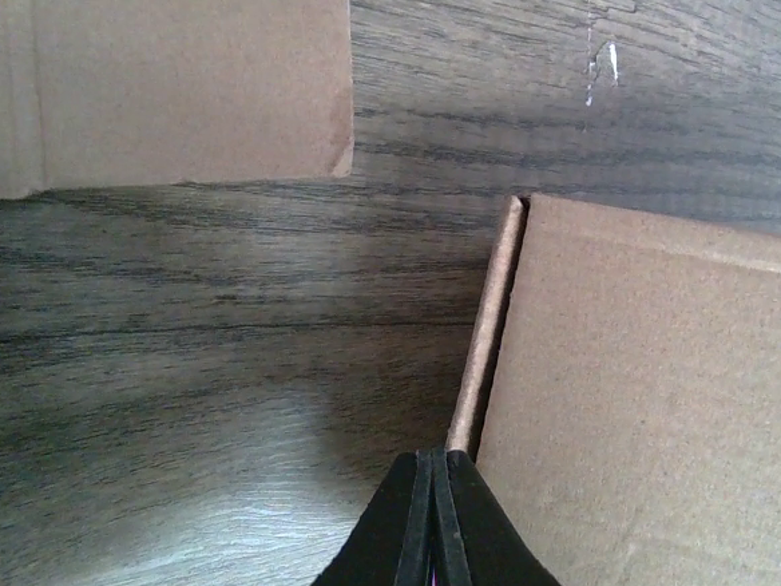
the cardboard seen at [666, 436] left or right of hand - Right
